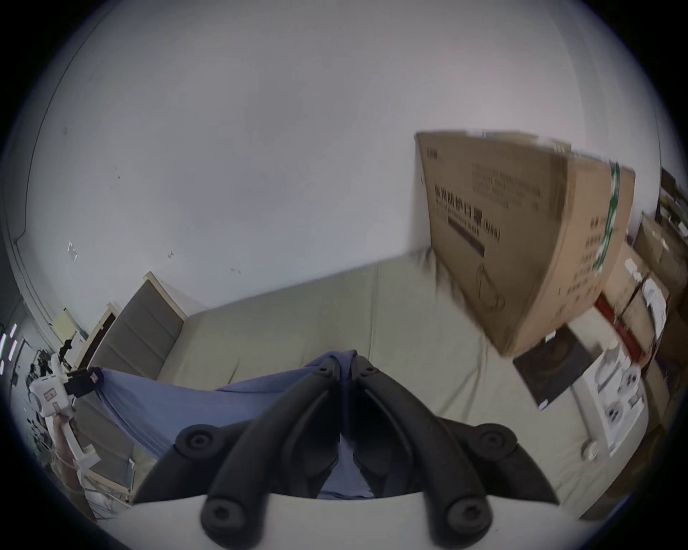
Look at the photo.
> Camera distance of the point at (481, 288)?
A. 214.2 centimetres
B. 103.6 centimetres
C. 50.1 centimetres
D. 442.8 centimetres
C
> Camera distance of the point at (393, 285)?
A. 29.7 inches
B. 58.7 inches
A
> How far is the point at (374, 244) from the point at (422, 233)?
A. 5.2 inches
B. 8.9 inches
B
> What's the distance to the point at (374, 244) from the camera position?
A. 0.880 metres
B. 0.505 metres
A
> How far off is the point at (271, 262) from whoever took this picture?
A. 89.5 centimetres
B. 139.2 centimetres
A
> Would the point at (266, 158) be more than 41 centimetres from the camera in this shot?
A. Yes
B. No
A
